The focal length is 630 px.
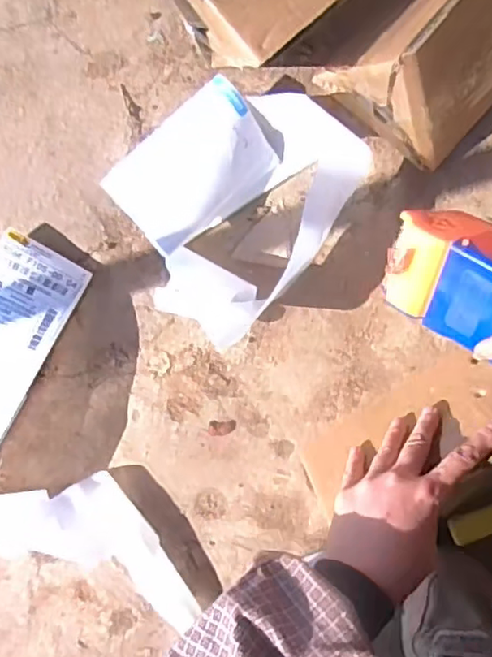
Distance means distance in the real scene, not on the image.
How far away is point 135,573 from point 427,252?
0.416 meters

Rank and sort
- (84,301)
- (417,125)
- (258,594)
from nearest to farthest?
(258,594) → (417,125) → (84,301)

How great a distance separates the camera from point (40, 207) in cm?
56.8

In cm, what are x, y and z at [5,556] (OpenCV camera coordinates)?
(-23.1, 22.3, 60.4)

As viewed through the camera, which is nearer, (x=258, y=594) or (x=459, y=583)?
(x=258, y=594)

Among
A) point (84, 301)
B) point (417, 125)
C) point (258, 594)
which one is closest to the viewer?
point (258, 594)

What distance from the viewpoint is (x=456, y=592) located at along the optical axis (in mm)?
530

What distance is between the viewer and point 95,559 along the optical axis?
0.593 meters

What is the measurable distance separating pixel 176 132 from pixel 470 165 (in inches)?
10.07

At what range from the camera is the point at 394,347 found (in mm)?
562

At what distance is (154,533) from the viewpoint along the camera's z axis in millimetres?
567

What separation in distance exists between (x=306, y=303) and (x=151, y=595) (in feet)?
1.036

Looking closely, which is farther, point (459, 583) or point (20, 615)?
point (20, 615)

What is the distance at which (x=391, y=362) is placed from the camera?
0.562 metres

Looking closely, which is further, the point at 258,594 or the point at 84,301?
the point at 84,301

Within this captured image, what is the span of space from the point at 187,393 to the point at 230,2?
30.6 cm

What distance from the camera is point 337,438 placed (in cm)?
56.6

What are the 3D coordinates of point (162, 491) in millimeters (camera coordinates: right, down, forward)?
(-77, 156, 583)

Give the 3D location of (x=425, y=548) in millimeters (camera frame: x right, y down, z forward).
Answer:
(123, 151, 406)

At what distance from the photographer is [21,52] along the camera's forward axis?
575 millimetres

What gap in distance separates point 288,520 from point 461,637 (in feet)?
0.608

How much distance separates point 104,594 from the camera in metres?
0.600

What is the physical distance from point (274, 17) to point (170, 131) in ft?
0.412
